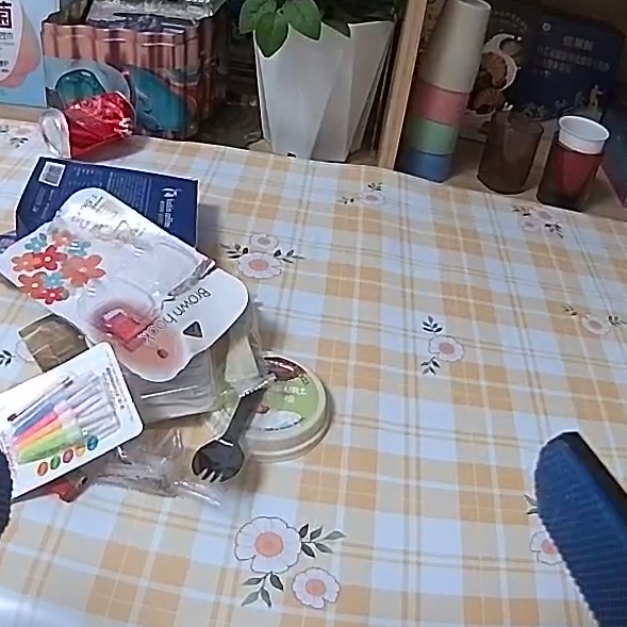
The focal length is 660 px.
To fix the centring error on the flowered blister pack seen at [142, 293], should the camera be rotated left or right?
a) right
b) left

b)

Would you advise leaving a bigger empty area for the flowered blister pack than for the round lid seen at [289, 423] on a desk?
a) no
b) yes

b)

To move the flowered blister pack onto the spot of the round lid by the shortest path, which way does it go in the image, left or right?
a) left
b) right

b)

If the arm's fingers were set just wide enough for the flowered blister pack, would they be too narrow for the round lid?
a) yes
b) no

b)

